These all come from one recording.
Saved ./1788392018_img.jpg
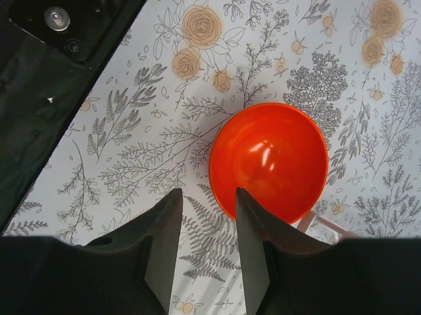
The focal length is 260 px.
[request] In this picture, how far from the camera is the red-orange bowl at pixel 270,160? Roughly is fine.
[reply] 10 inches
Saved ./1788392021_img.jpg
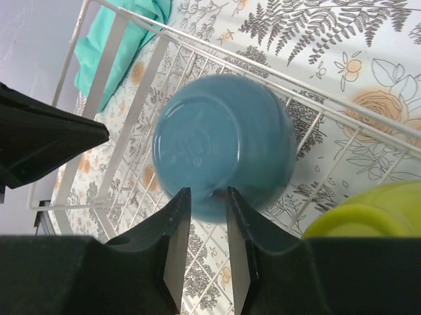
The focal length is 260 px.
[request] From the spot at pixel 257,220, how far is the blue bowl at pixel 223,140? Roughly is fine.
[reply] 3 inches
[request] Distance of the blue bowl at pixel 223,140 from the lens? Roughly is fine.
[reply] 6 inches
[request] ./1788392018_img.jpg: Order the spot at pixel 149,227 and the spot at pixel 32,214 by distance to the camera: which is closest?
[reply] the spot at pixel 149,227
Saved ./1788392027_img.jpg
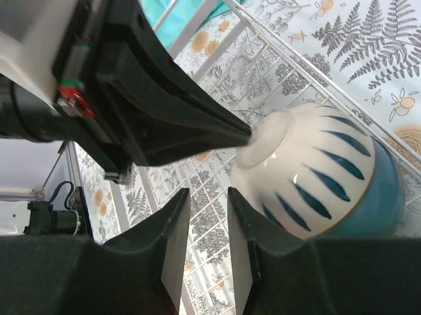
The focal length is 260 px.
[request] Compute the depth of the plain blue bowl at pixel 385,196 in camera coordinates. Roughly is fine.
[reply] 6 inches
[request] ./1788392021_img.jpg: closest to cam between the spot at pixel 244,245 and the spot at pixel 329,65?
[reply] the spot at pixel 244,245
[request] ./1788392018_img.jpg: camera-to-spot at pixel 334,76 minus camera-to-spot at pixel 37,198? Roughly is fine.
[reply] 2 inches
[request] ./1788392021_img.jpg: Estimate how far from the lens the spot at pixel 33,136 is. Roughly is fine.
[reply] 8 inches
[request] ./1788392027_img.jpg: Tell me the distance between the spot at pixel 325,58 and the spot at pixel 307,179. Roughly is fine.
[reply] 8 inches
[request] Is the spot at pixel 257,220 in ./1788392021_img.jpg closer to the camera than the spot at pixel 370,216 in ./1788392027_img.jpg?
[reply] yep
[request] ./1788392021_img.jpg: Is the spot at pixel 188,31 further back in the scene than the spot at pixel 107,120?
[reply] nope
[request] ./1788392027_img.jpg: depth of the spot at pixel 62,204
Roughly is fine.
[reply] 28 inches
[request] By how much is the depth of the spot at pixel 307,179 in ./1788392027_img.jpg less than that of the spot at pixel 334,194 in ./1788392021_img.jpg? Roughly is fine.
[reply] 2 inches
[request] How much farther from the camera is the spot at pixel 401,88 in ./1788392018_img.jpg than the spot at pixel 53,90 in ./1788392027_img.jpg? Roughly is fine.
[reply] 8 inches
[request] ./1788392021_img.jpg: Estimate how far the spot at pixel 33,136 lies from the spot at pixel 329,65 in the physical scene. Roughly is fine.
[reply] 10 inches
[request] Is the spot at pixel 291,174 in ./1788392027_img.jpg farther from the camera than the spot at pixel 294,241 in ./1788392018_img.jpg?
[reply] yep
